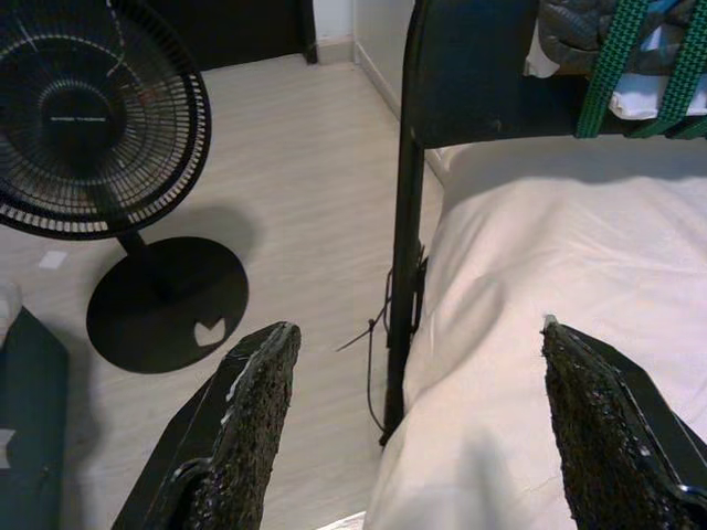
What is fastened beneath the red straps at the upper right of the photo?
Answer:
The straps at the upper right are green rather than red, and they hold a dark quilted item and something white.
Estimate how far from the lens the spot located at x=402, y=287 is. Round it.
Answer:
roughly 38 centimetres
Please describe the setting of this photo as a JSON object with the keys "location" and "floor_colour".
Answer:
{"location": "indoors", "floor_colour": "pale"}
Say the depth of the point at x=37, y=140. Round it.
Answer:
roughly 57 centimetres
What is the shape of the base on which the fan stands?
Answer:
Round and flat
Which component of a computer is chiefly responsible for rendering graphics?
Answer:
The graphics processing unit (GPU)
